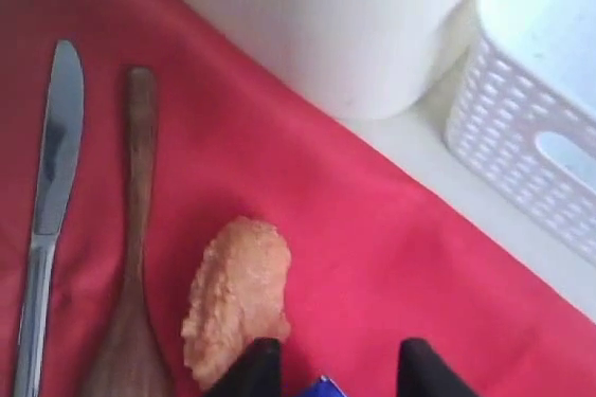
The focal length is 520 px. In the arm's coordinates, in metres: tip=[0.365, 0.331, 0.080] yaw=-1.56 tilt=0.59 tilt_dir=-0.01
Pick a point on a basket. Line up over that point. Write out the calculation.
Basket: pixel (529, 115)
Spot straight below the gripper: (325, 362)
Gap right in the picture ≈ 0.071 m
Gap up in the picture ≈ 0.089 m
Picture right, in the arm's axes = (cos(yaw), sin(yaw)) = (cos(-1.56), sin(-1.56)) = (0.011, -1.000)
Picture up, in the arm's axes = (-sin(yaw), cos(yaw)) = (1.000, 0.011)
Move = gap right × picture right + gap up × picture up = 0.071 × (0.011, -1.000) + 0.089 × (1.000, 0.011) = (0.090, -0.070) m
Goal = tip + move = (0.365, 0.331) + (0.090, -0.070) = (0.455, 0.261) m
Length of the move = √(0.090² + (-0.070)²) = 0.114 m
Lined up before the move (within 0.02 m)? 0.114 ≥ 0.02, so no
